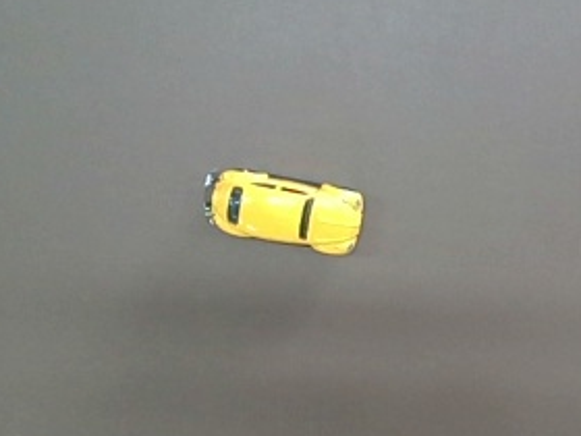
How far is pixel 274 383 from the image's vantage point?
60.9 centimetres

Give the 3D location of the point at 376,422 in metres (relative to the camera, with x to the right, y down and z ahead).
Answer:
(0.066, 0.154, 0.607)

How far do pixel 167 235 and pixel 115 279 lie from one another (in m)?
0.050

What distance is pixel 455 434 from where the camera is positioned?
0.603 metres

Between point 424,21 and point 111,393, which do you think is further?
point 111,393

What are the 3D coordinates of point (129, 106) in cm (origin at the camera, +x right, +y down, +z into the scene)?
(-11.2, -7.9, 58.8)

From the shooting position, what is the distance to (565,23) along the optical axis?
548 millimetres

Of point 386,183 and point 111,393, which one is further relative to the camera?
point 111,393

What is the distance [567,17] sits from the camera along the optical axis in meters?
0.548

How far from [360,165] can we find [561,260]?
0.164 meters

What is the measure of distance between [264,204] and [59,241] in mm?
160

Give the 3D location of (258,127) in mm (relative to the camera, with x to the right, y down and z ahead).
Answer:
(-21, -65, 581)

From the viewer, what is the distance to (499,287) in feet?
1.912

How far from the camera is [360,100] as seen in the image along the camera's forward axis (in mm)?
572

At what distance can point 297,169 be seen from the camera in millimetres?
584

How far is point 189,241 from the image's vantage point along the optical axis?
599mm

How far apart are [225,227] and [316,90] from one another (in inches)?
4.57

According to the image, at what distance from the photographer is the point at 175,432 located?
0.622m

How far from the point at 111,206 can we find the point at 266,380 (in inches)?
6.73

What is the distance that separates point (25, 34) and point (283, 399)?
1.051ft
